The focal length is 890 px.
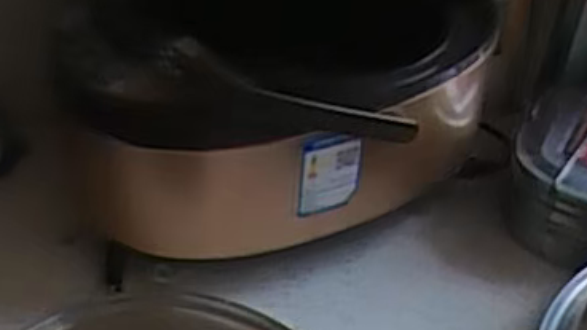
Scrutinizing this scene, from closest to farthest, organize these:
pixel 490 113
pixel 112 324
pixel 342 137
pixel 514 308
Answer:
1. pixel 112 324
2. pixel 342 137
3. pixel 514 308
4. pixel 490 113

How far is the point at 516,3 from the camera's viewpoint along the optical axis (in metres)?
0.765

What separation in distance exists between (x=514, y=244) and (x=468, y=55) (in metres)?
0.166

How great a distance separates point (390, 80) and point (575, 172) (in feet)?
0.598

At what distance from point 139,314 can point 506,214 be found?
1.110 ft

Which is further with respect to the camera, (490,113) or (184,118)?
(490,113)

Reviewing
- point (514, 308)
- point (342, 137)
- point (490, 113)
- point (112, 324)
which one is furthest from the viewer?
point (490, 113)

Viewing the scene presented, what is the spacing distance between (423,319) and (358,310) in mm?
47

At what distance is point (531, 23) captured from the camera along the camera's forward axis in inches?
32.00

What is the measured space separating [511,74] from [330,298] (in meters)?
0.309

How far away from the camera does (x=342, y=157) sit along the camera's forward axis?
23.23 inches

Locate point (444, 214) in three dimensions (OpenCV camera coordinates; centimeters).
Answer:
(11.9, 4.0, 72.1)

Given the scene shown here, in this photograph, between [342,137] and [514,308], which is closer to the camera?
[342,137]

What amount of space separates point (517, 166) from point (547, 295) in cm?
10.8

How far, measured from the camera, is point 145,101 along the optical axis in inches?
21.17

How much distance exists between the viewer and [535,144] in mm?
702

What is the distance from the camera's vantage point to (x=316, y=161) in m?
0.580

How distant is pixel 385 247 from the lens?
2.286 feet

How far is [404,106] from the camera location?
1.991 ft

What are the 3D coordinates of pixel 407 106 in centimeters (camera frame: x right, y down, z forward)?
(7.6, -4.0, 61.0)

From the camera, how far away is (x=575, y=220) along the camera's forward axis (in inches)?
27.55

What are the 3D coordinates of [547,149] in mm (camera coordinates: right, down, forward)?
(195, -12, 704)
